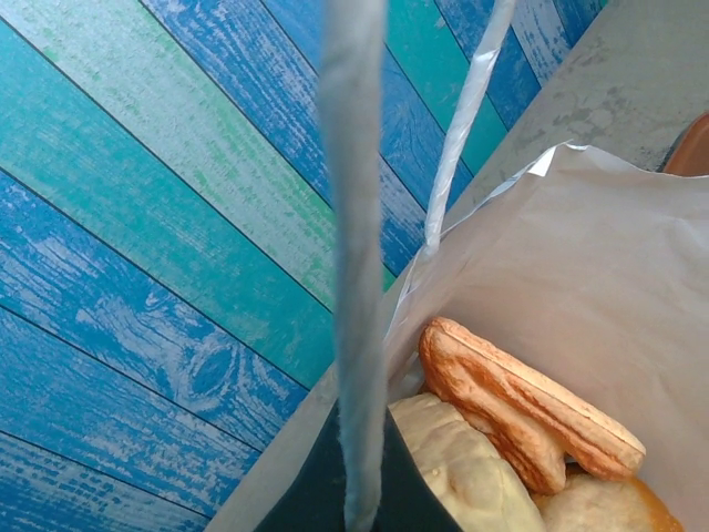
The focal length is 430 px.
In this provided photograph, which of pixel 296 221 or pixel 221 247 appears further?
pixel 296 221

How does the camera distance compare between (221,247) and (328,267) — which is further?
(328,267)

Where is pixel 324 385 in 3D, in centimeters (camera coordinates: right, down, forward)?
(-4.0, 14.6, 53.3)

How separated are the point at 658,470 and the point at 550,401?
0.071m

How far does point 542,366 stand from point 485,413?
0.039 m

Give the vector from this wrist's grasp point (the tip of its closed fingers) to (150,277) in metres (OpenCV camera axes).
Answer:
(-0.211, -0.022, 0.344)

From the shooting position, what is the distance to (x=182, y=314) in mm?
464

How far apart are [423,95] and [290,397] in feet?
1.395

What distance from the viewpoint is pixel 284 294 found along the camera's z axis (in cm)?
51.9

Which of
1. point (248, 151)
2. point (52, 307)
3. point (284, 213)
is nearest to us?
point (52, 307)

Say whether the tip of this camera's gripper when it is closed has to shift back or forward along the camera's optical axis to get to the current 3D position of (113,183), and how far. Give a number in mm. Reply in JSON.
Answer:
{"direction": "forward", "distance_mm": 311}

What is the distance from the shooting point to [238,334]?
500 mm

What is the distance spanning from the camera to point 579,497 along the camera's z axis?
0.610ft

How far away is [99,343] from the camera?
427mm

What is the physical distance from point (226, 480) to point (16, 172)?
40.0 cm

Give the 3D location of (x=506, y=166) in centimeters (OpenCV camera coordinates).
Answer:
(20.2, -13.4, 57.9)

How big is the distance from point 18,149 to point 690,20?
0.757 m

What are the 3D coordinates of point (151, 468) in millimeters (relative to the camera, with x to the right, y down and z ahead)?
(-228, 224, 476)

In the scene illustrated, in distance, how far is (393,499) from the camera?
0.185 feet

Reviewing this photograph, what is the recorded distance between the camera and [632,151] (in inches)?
18.22

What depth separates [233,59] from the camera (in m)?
0.438

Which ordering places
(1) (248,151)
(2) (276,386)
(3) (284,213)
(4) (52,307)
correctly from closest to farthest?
(4) (52,307) < (1) (248,151) < (3) (284,213) < (2) (276,386)

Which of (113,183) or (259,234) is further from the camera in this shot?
(259,234)

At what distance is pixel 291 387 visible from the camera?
548 mm

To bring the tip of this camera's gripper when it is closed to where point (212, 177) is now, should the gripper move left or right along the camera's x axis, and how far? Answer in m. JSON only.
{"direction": "left", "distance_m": 0.152}

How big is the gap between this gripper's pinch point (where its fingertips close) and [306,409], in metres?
0.457

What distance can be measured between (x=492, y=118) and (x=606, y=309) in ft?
1.669
